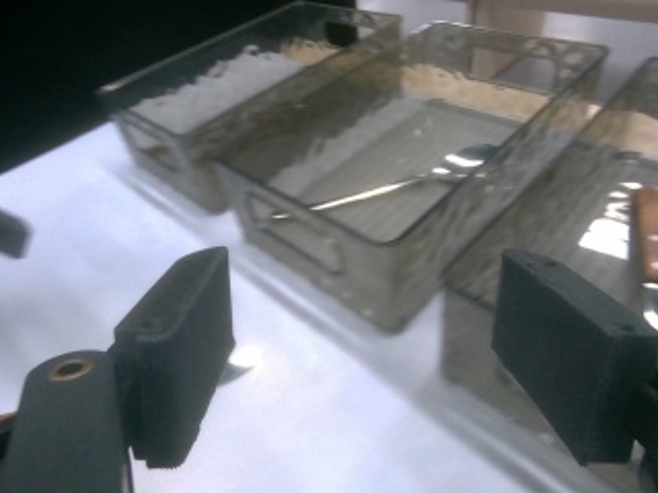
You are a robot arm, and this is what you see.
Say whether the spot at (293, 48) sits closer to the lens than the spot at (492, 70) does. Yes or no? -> No.
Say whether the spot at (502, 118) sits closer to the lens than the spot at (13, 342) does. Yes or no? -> No.
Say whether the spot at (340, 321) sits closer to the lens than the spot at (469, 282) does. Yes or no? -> No.
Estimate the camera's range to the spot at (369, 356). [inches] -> 10.2 in.
